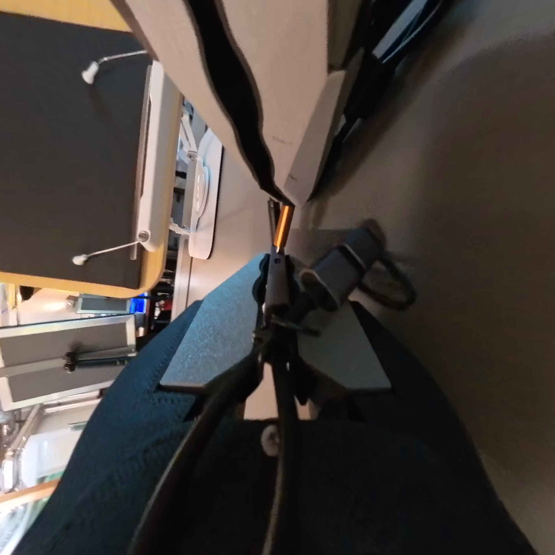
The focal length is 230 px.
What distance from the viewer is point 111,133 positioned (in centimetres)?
26.4

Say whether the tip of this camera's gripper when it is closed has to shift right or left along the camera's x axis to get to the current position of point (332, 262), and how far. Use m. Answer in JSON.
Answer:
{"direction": "right", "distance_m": 0.021}

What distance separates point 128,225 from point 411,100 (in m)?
0.288

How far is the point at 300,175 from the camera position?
85 mm

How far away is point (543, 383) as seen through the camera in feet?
0.218

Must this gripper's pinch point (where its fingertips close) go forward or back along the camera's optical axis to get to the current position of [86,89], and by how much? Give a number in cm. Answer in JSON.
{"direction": "forward", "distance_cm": 10.9}

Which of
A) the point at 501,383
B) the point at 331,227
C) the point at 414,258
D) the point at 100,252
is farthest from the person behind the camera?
the point at 100,252

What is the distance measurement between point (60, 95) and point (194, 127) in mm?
319

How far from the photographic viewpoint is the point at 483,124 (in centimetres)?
8.2

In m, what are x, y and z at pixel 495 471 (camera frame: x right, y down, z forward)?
(0.069, 0.061, 0.074)

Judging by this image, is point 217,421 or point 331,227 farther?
point 331,227

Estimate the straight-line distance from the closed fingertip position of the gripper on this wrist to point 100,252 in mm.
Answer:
219

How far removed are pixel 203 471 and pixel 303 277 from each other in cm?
5.7

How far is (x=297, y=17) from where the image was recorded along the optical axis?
45 millimetres

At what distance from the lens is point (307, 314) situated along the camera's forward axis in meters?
0.086

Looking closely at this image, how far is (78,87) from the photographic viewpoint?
26.1 centimetres

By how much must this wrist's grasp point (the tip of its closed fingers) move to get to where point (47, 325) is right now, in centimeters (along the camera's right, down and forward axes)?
(-59.4, 13.8, 44.9)

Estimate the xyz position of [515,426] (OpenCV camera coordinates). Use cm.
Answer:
(7.2, 4.5, 7.1)

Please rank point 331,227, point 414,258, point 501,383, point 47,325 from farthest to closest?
point 47,325, point 331,227, point 414,258, point 501,383

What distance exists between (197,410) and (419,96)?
0.483 ft

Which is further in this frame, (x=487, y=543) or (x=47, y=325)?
(x=47, y=325)

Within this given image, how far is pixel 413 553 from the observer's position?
0.121 feet

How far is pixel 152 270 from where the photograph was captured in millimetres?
279

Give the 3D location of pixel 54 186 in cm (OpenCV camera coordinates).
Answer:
(-25.7, -10.5, 26.8)

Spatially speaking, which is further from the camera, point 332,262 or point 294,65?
point 332,262

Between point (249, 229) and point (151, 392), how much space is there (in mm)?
200

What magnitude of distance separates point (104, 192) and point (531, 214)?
1.146ft
